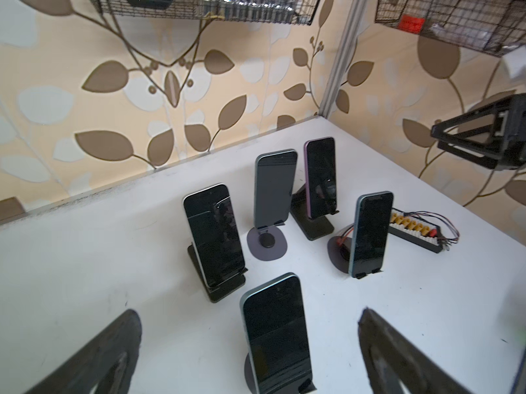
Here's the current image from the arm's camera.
The glossy black phone @ 206,204 is on the left or the right of the end effector? Answer: Left.
Is the stand @ 217,293 beyond where the jaws end up after a 100 millimetres advance along their pointing direction? (yes/no) Answer: Yes.
The stand @ 217,293, left or right of the fingertips, and how much? Measure in mm. A rough figure will do. Answer: 55 millimetres to the left.
If I'm looking through this camera, how far away is the glossy black phone @ 206,204? Measure in mm. A rough figure will do. Answer: 313 millimetres.
